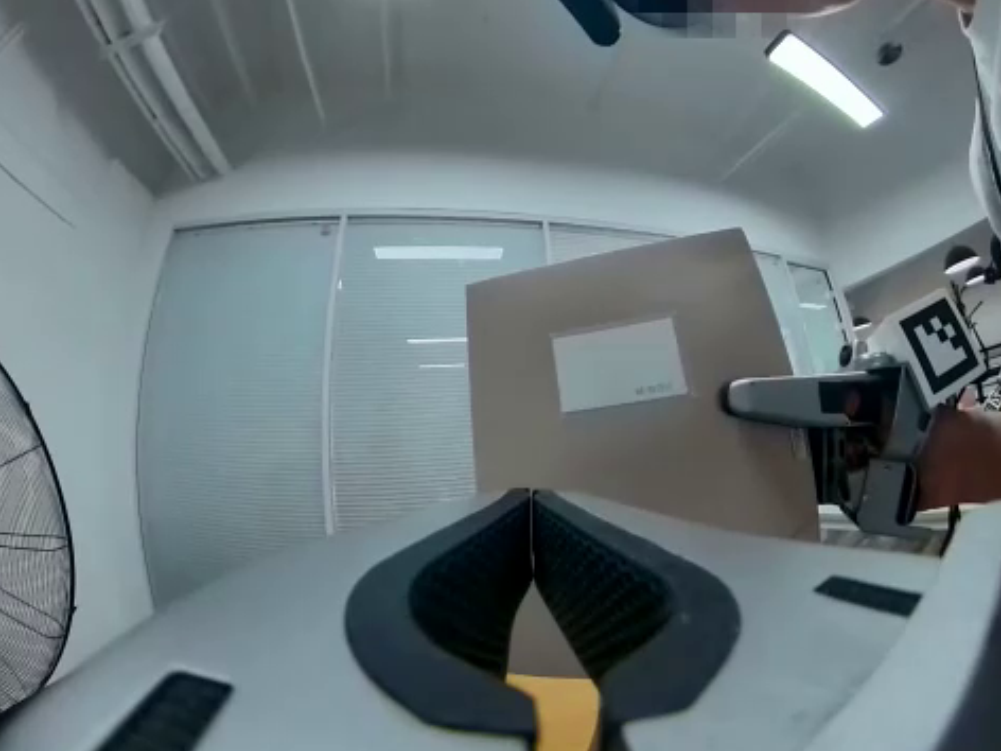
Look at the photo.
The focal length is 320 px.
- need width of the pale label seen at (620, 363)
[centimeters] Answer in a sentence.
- In reality, the pale label seen at (620, 363) is 5.4 cm wide.
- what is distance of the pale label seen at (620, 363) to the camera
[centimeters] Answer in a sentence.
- Seen from the camera, the pale label seen at (620, 363) lies at a depth of 21.8 cm.
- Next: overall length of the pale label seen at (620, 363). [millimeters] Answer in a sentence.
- From one end to the other, the pale label seen at (620, 363) is roughly 88 mm.
